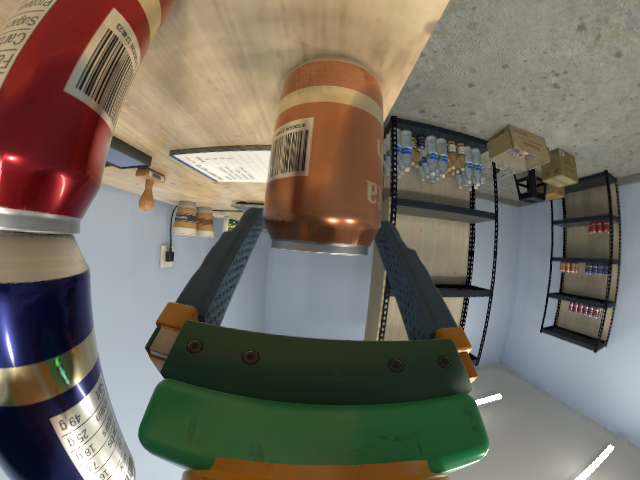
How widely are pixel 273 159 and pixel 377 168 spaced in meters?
0.054

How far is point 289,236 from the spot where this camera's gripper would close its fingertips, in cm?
5.8

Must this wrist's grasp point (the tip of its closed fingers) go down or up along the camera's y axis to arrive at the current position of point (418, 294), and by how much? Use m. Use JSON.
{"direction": "down", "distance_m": 0.034}

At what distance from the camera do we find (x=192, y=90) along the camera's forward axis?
146mm

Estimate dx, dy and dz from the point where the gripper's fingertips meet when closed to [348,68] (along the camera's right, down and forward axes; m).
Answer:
(0.015, -0.082, -0.061)

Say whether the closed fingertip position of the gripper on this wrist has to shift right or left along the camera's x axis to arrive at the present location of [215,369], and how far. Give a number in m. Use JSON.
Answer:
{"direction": "left", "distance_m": 0.025}

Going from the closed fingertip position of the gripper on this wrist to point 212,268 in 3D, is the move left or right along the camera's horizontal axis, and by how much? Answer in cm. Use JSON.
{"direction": "left", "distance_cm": 4.7}

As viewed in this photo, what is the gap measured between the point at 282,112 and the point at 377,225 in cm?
7.9

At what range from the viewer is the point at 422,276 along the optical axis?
0.357ft

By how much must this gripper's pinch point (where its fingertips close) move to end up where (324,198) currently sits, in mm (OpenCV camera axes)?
(2, -8, -63)

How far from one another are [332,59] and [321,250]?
105mm

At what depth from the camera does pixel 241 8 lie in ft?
0.248

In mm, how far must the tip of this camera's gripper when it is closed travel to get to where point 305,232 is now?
60

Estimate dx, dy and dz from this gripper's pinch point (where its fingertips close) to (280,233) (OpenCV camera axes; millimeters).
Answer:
(-19, 7, -52)

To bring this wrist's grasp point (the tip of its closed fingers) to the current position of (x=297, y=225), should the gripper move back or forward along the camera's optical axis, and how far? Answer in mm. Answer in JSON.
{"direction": "back", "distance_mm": 60}

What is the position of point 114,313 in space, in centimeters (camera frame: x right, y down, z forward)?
(-60.7, 21.7, 51.2)

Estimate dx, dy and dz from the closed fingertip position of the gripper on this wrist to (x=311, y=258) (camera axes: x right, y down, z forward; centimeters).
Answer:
(-10.3, 23.4, 276.3)

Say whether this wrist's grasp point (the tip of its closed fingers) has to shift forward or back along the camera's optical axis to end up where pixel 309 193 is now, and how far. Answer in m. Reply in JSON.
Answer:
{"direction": "back", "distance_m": 0.063}

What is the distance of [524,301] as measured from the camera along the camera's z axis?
2687mm

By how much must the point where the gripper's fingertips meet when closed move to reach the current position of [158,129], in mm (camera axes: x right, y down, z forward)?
(-177, -111, 38)
